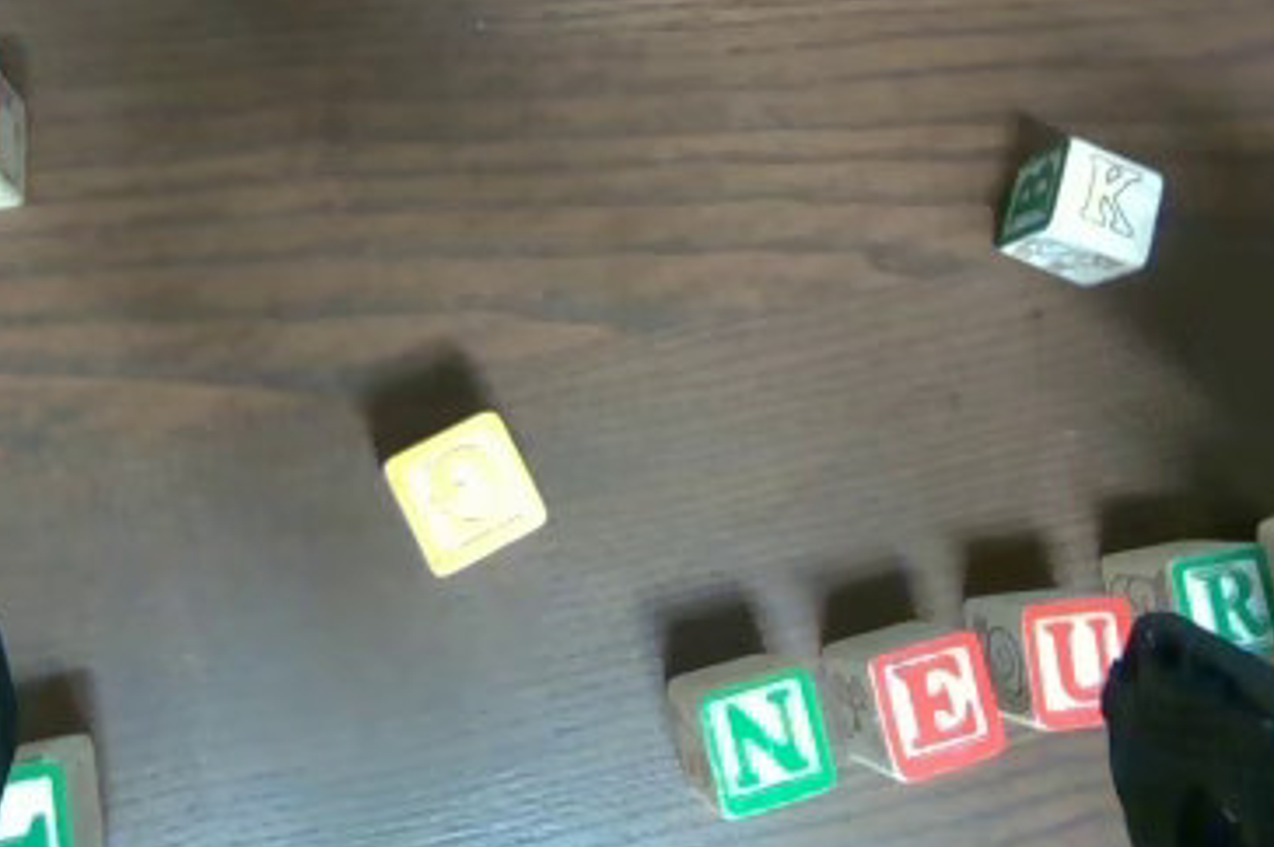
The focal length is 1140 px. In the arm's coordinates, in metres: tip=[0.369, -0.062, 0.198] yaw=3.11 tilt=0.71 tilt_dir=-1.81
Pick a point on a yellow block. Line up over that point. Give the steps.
Yellow block: at (460, 491)
Going straight down, the gripper lands at: (401, 595)
Error right in the image ≈ 0.010 m
Error up in the image ≈ 0.025 m
Image right, in the arm's axes = (cos(yaw), sin(yaw)) = (cos(3.11), sin(3.11)) = (-1.000, 0.032)
Image up, in the arm's axes = (-sin(yaw), cos(yaw)) = (-0.032, -1.000)
Move = error right × image right + error up × image up = 0.010 × (-1.000, 0.032) + 0.025 × (-0.032, -1.000) = (-0.011, -0.025) m
Goal = tip + move = (0.369, -0.062) + (-0.011, -0.025) = (0.358, -0.087) m
Distance to move = √((-0.011)² + (-0.025)²) = 0.027 m
Already lined up (within 0.02 m)? 0.027 ≥ 0.02, so no
